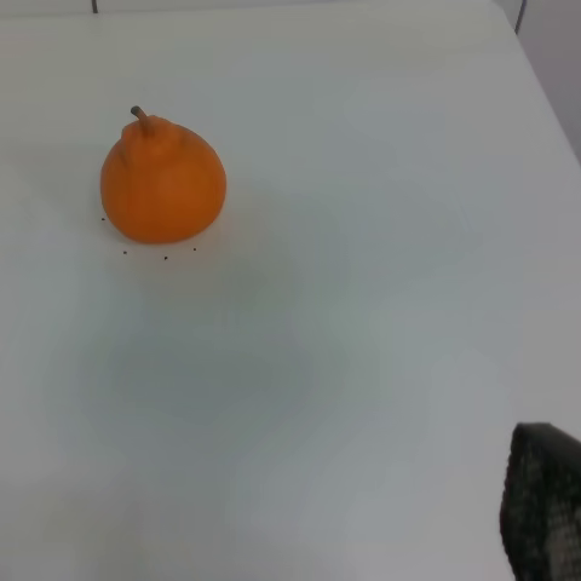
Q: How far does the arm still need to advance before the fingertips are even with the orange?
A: 356 mm
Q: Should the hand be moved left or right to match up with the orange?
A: left
